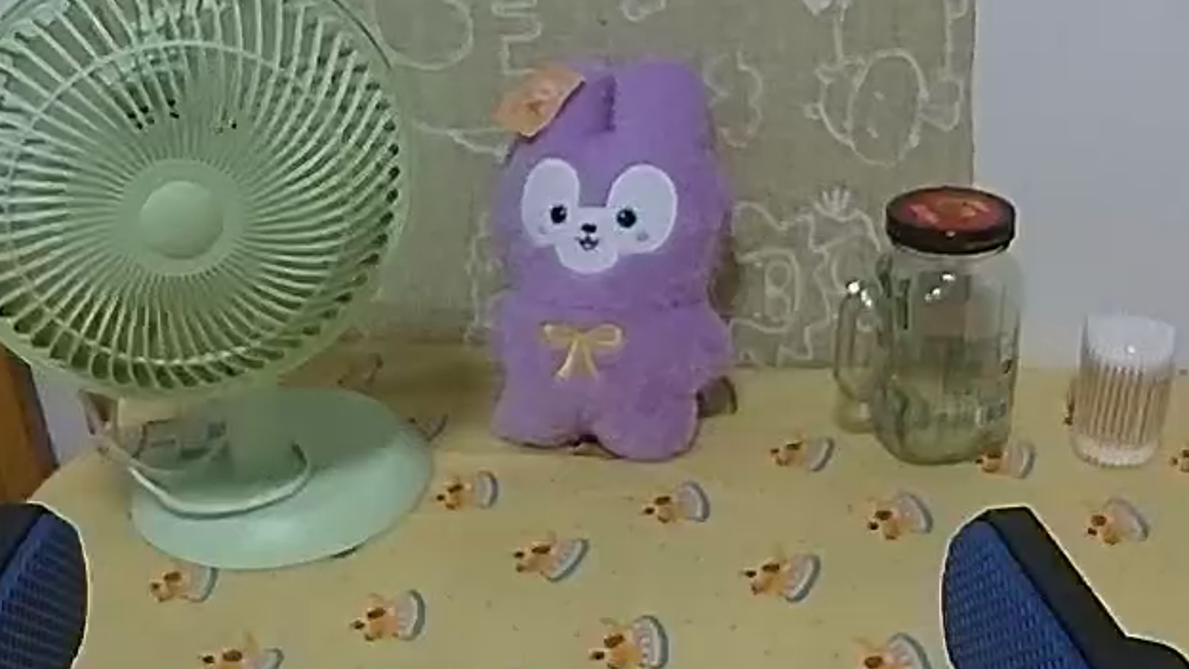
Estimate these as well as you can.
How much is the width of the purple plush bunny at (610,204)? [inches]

4.8

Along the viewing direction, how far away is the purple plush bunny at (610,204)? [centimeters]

65.0

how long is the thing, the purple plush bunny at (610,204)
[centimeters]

22.5

